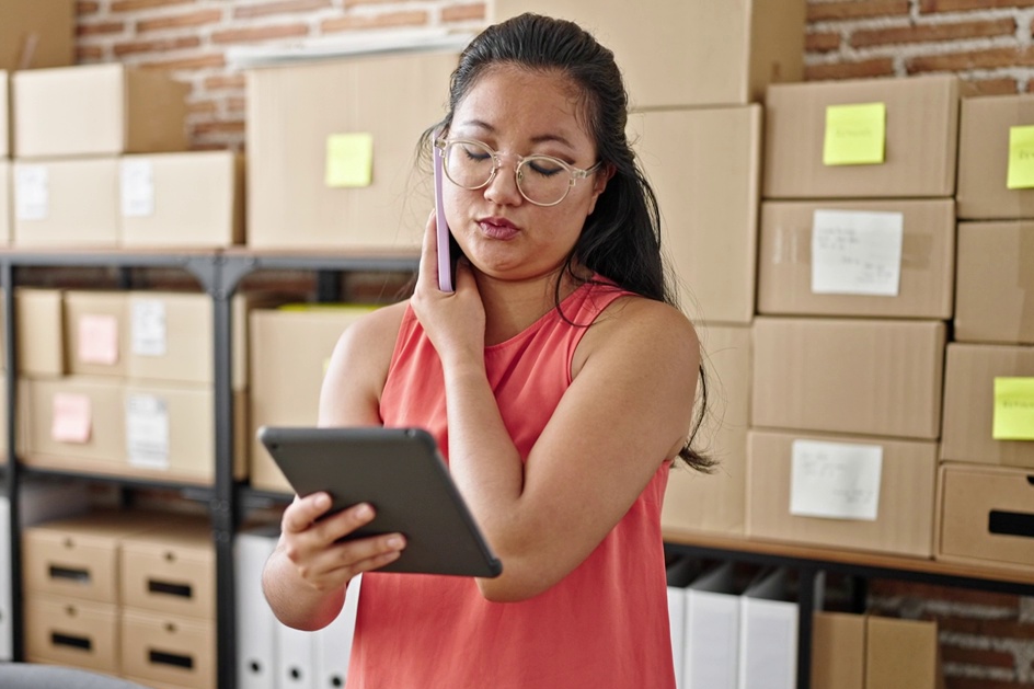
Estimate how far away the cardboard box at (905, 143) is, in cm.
202.7
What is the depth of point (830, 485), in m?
2.098
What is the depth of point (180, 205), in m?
2.748
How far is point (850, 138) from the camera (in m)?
2.033
